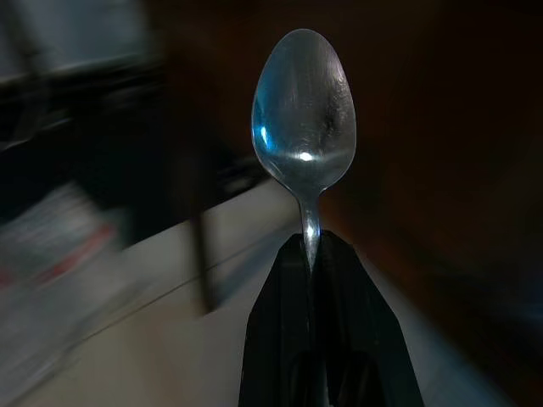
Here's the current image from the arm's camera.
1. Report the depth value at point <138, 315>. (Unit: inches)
Approximately 34.0 in.
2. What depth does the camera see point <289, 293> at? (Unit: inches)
Approximately 3.1 in.
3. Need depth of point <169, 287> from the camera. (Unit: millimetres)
Approximately 904 mm.
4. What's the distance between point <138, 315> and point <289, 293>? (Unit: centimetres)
Approximately 89.8 cm.
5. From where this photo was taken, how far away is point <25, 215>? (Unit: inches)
Approximately 36.5 in.
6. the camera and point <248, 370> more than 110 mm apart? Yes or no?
No.
